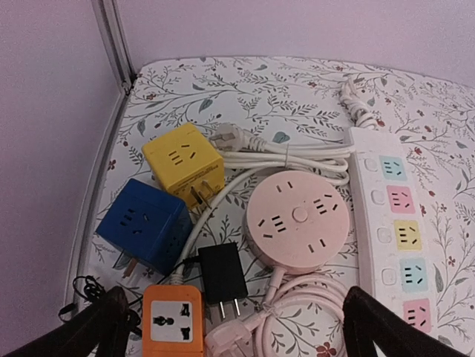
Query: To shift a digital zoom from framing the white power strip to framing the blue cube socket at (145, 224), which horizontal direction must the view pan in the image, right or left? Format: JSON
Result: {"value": "left"}
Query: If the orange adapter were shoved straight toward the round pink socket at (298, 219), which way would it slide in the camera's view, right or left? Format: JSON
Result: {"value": "right"}
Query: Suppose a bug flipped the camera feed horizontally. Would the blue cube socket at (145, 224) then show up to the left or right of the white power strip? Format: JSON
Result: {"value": "right"}
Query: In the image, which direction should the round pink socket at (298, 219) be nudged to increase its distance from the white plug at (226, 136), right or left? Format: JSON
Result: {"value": "right"}
